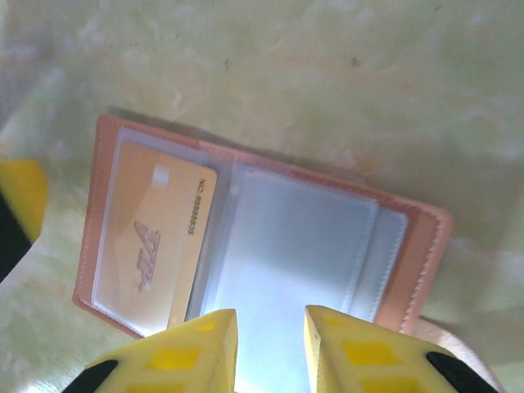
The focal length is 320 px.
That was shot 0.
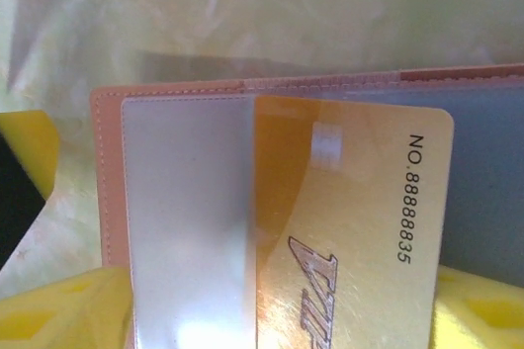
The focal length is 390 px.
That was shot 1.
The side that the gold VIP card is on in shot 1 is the right.
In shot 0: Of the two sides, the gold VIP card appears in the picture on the left.
